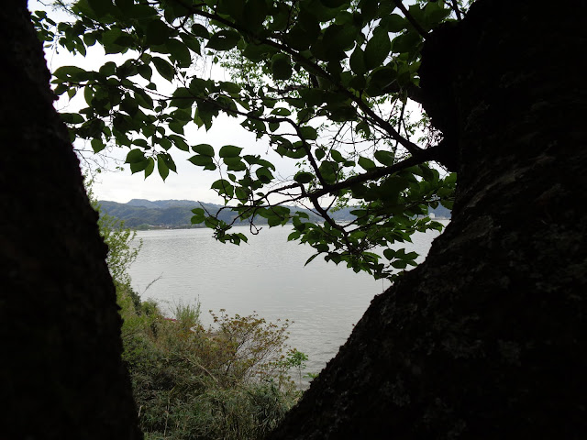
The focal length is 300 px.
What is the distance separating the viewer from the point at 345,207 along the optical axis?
4.37m

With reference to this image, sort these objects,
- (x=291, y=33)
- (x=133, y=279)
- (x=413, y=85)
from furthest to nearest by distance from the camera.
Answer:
(x=133, y=279) → (x=413, y=85) → (x=291, y=33)

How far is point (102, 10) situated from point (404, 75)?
0.97 meters

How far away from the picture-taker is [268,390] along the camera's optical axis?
5.80 m

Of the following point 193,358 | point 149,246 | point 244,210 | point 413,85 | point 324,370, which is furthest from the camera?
point 149,246

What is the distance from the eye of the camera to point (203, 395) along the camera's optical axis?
5973 mm

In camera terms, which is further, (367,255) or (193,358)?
(193,358)

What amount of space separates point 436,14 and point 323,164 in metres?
0.83

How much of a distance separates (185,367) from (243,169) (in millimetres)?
7677

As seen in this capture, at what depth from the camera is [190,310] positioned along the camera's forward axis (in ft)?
45.6

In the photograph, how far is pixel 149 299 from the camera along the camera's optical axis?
16938 mm

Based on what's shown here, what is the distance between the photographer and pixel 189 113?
153 cm

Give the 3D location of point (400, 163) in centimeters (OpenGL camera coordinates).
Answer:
(46, 24, -132)

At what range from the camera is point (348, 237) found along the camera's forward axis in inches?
74.7

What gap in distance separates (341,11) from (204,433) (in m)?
5.85

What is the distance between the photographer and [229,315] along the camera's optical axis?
51.4 feet

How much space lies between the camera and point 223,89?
55.6 inches

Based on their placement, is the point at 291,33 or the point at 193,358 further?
the point at 193,358

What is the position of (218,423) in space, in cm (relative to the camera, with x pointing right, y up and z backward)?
(-124, -339, -505)

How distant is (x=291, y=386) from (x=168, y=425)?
9.20ft

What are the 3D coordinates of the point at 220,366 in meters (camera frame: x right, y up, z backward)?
(-1.84, -3.69, -7.67)

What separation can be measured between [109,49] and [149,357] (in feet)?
27.5

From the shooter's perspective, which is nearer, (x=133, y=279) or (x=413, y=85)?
(x=413, y=85)
